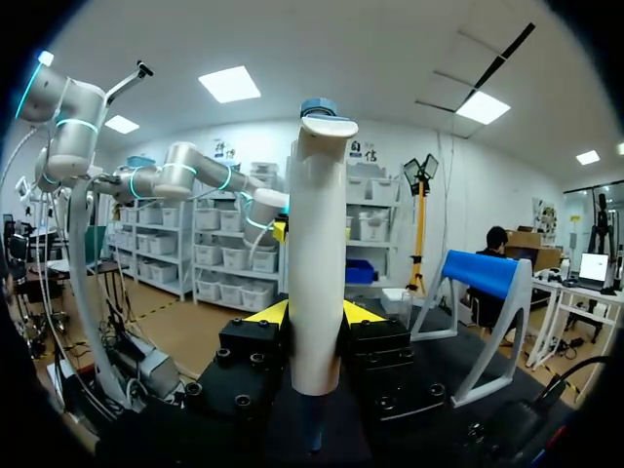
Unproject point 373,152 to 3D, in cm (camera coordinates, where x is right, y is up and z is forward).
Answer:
(76.7, 99.7, 253.8)

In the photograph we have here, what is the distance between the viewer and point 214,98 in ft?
6.79

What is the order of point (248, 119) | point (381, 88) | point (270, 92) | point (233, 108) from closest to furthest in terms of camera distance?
point (381, 88)
point (270, 92)
point (233, 108)
point (248, 119)

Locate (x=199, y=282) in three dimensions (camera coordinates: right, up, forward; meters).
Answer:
(-1.401, -0.656, 2.126)

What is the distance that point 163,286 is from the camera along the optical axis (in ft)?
7.32

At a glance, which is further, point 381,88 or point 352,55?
point 381,88

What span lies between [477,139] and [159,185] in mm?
3820

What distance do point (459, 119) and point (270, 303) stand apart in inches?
134.24

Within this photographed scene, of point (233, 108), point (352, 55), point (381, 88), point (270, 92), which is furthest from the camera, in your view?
point (233, 108)

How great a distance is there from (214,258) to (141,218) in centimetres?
154.1

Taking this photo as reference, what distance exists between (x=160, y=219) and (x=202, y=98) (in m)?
1.84

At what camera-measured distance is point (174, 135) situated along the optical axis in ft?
9.34

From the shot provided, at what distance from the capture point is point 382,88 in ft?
5.97

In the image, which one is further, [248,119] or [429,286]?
[248,119]

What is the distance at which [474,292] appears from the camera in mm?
1326

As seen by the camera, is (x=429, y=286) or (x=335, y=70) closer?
(x=335, y=70)

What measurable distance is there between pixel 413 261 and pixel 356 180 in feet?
3.30

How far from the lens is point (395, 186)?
6.606 feet

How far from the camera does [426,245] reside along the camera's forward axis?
7.926 ft

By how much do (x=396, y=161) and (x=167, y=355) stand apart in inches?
119.19

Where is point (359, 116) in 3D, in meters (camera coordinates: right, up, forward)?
(0.597, 1.538, 2.515)

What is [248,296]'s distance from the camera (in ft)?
6.75

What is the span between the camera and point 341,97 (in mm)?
2099
